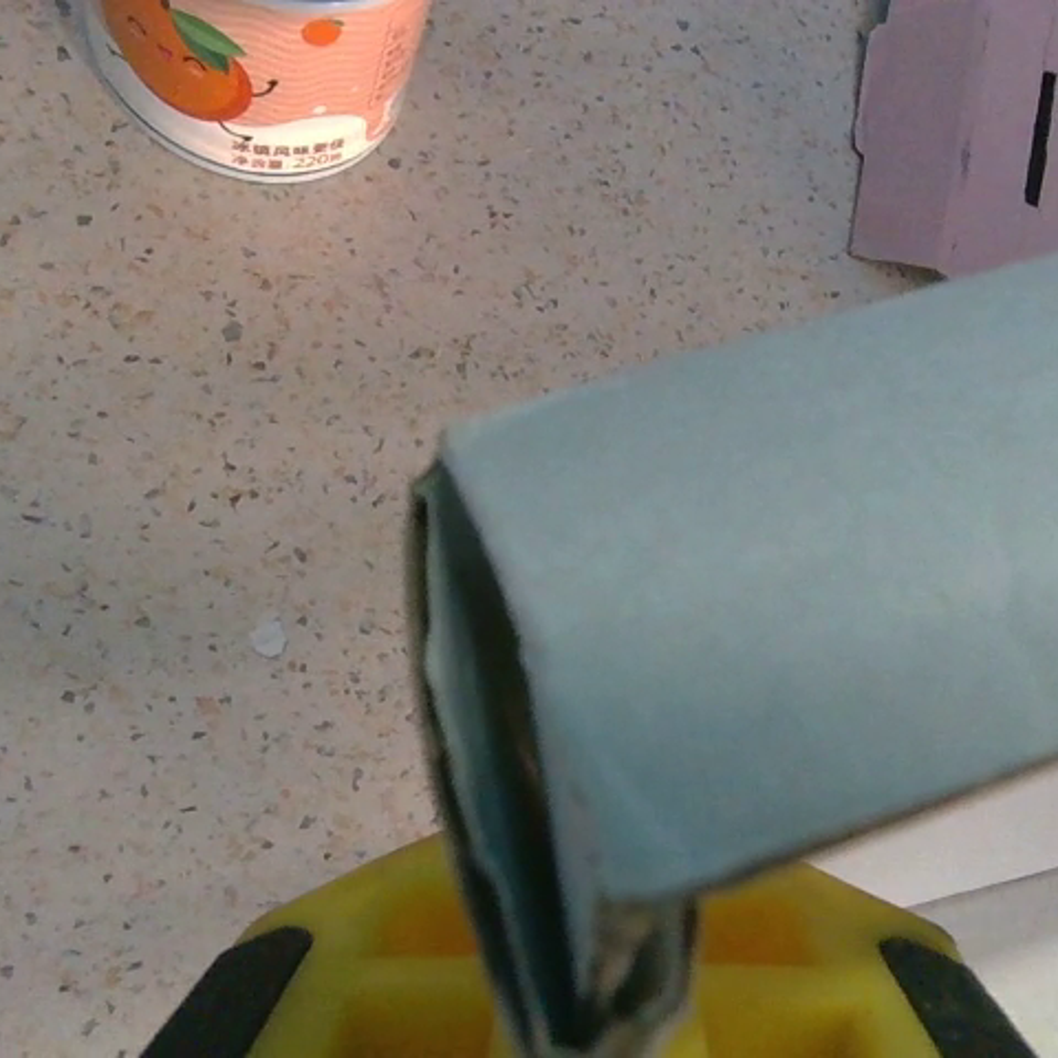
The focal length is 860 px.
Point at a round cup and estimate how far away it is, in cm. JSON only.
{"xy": [254, 76], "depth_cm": 17.0}
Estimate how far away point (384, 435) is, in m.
0.207
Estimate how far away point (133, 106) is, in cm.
19.2
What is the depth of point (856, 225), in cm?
27.6
